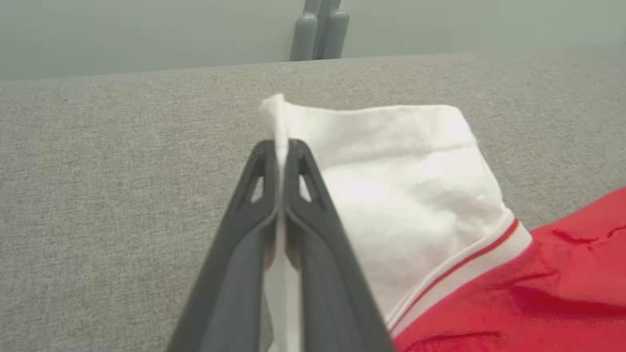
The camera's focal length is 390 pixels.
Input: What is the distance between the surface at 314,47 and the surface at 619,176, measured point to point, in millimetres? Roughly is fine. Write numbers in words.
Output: four hundred sixty-eight millimetres
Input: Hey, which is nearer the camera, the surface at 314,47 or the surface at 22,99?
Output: the surface at 22,99
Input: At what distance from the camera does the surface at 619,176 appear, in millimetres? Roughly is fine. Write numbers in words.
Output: two hundred ninety-eight millimetres
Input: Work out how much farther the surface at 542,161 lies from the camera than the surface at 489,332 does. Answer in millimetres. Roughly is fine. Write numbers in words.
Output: ninety-three millimetres
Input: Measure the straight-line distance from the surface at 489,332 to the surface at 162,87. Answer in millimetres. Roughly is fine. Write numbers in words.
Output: two hundred forty-three millimetres
